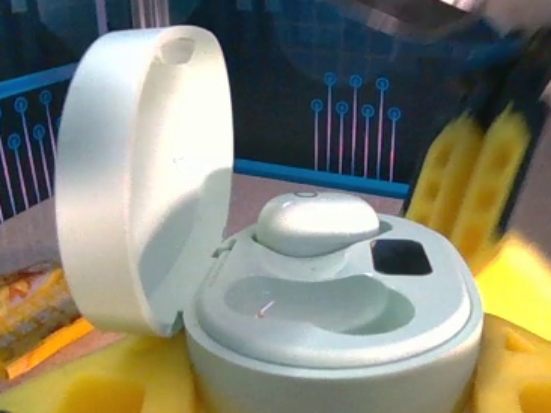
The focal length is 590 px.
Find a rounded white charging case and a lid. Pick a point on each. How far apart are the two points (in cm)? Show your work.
Rounded white charging case: pixel (331, 320), depth ~ 6.8 cm
Lid: pixel (121, 174), depth ~ 5.7 cm
Difference in the image plane ~ 2.7 cm
Depth difference = 6.8 - 5.7 = 1.1 cm
Distance = sqrt(difference in the image plane**2 + depth difference**2) = sqrt(2.7**2 + 1.1**2) = 2.9 cm
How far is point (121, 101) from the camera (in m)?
0.060
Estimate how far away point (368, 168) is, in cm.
81.4
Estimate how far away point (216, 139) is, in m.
0.100
